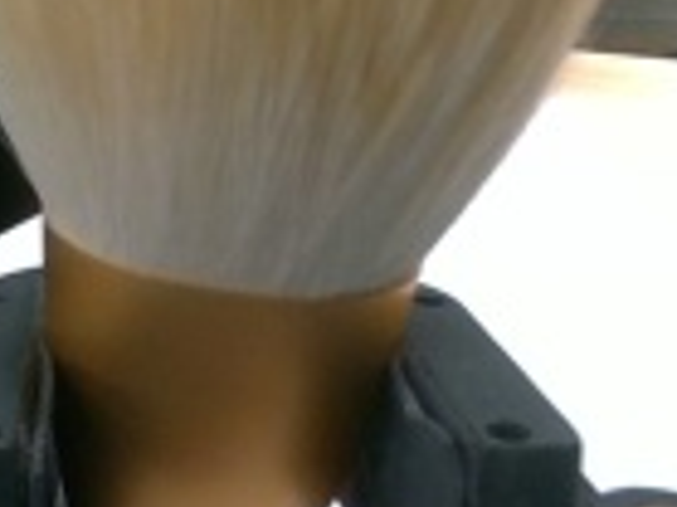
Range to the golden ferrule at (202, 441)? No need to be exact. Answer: 8 cm or so.
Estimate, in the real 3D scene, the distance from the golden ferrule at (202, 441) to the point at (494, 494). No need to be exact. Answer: I'd say 2 cm.
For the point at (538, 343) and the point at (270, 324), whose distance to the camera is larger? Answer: Looks like the point at (538, 343).
